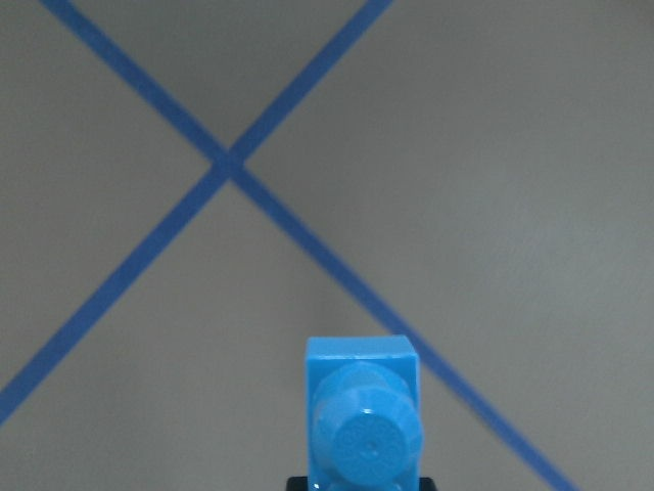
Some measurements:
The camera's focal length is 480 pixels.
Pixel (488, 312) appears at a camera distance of 10.3 inches.
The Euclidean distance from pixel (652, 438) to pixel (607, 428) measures 1.3 inches.
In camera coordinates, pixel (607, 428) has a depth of 10.9 inches.
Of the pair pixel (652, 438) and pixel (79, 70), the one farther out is pixel (652, 438).
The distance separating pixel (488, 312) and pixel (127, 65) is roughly 8.8 inches.
